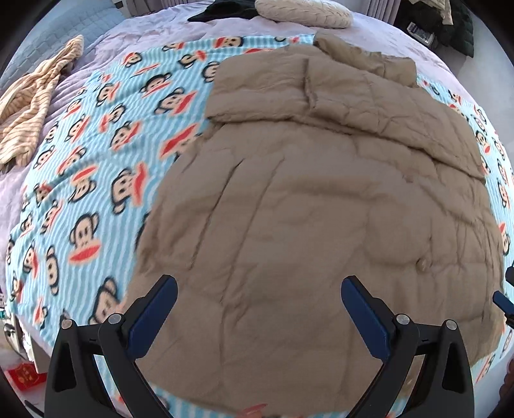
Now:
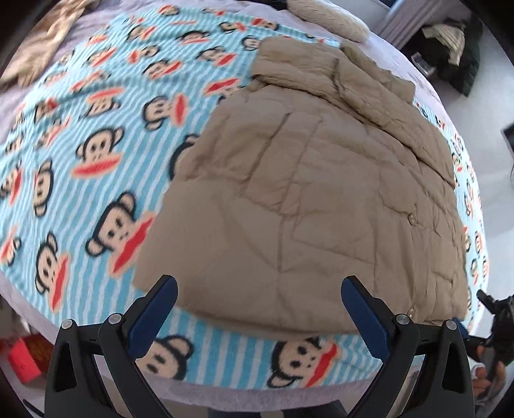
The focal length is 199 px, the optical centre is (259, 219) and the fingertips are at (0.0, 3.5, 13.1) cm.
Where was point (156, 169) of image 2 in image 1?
[127, 253]
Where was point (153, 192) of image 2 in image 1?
[127, 276]
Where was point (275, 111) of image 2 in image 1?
[219, 169]
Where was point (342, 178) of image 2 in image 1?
[303, 245]
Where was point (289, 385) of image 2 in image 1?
out of view
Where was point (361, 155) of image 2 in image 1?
[338, 197]
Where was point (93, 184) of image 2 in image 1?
[85, 270]
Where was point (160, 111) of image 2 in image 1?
[123, 189]
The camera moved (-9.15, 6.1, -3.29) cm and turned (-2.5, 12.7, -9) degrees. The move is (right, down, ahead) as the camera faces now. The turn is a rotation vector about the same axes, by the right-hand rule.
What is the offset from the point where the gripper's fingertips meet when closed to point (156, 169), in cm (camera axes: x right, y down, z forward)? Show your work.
In image 1: (127, 253)
Lens distortion: too large to triangulate
Depth ≈ 19.2 cm
Right of the camera ≈ -11.2 cm
Down from the camera ≈ -5.5 cm
Offset = (right, down, depth) - fingertips = (-11.2, -5.5, 19.2) - (0.0, 3.5, 13.1) = (-11.2, -9.0, 6.1) cm
Between the fingers? no
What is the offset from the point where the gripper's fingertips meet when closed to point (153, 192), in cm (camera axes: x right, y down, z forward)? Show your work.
In image 1: (127, 276)
Lens distortion: too large to triangulate
Depth ≈ 18.4 cm
Right of the camera ≈ -11.0 cm
Down from the camera ≈ -2.8 cm
Offset = (right, down, depth) - fingertips = (-11.0, -2.8, 18.4) - (0.0, 3.5, 13.1) = (-11.0, -6.3, 5.3) cm
Between the fingers? no
